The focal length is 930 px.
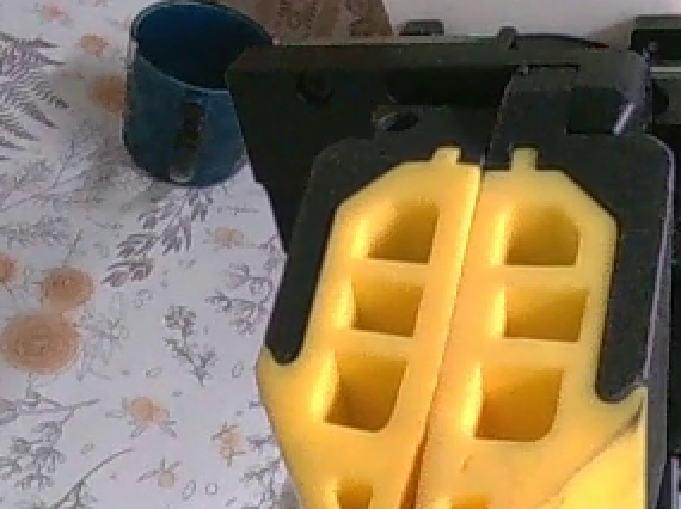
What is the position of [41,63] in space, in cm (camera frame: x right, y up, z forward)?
(-20.4, 13.0, 64.9)

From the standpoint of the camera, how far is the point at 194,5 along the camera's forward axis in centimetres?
59.3

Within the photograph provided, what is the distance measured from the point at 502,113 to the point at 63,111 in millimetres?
535

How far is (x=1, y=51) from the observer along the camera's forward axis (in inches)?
25.47

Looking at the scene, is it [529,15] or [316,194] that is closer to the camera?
[316,194]

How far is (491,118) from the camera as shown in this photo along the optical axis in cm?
14.2

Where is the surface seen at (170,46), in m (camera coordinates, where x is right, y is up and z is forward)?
(-0.107, 0.131, 0.599)

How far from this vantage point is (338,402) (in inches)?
4.80

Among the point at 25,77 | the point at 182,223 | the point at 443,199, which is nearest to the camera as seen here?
the point at 443,199

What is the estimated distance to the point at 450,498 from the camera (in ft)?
0.346

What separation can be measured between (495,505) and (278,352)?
0.036m

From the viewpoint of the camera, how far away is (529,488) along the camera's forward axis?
0.339 feet

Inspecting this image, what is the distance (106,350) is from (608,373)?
0.429 m

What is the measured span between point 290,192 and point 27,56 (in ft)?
1.761

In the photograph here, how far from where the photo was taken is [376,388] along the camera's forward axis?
0.120 metres

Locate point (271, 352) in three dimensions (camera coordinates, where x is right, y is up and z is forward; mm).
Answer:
(-9, -13, 123)

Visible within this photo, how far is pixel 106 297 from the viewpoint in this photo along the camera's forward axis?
52.9cm

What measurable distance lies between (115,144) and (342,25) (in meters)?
0.255

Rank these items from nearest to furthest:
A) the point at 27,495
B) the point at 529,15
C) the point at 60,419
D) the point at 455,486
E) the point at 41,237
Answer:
the point at 455,486
the point at 529,15
the point at 27,495
the point at 60,419
the point at 41,237

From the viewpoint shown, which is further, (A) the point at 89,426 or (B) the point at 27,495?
(A) the point at 89,426

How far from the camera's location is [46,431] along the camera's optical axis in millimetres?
465

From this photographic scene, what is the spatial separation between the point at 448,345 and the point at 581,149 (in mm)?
34

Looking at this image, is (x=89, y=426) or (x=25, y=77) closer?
(x=89, y=426)
